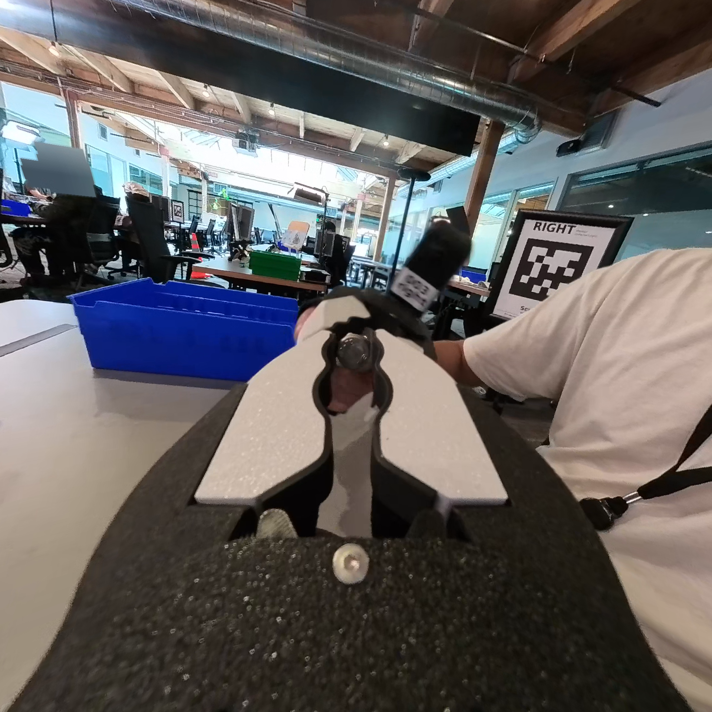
the spot at pixel [633, 239] depth (from camera) (cm): 330
straight-line distance the spot at pixel [379, 24] to the spot at pixel [697, 67] (cm): 291
the spot at pixel [529, 48] camera depth (cm): 303
